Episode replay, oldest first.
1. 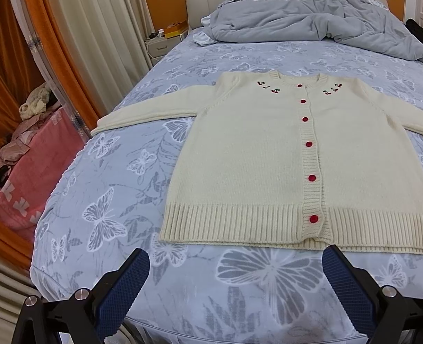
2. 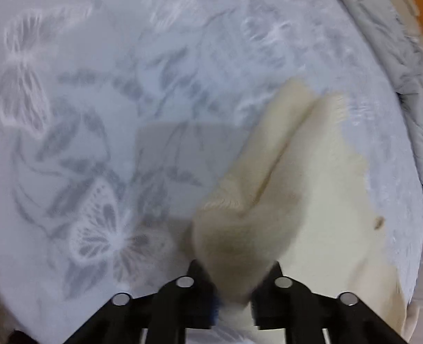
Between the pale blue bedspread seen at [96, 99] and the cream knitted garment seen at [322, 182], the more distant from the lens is the cream knitted garment.
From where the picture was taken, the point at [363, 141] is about 34.4 cm away.
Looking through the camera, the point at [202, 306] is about 6.8 cm away.
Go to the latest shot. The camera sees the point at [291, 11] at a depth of 29.7 cm.
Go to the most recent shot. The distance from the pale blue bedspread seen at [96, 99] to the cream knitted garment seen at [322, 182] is 24.6 cm.
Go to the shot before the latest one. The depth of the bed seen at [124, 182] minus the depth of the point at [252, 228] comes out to 13.4 cm.
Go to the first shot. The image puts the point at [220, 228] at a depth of 29.8 cm.
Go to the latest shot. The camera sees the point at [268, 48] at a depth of 23.6 cm.
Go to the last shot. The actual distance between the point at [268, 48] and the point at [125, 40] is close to 17.5 cm.
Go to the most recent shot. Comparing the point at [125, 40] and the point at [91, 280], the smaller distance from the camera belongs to the point at [91, 280].
